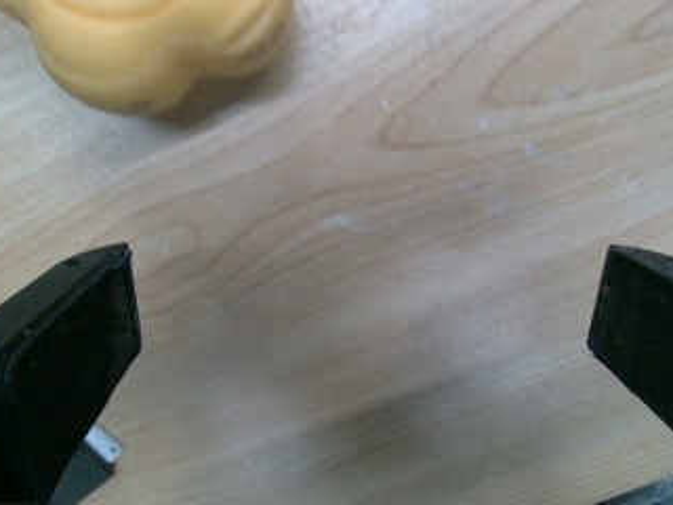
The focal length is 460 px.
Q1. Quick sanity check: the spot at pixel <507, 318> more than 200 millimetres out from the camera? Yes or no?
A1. no

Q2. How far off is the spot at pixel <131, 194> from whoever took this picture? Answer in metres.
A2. 0.116 metres

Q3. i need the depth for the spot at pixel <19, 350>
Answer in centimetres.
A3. 5.5 centimetres

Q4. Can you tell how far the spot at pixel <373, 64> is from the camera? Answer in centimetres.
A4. 11.3 centimetres

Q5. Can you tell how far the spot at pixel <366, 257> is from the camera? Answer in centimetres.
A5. 12.3 centimetres

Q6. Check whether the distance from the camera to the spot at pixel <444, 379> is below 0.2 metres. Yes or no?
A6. yes

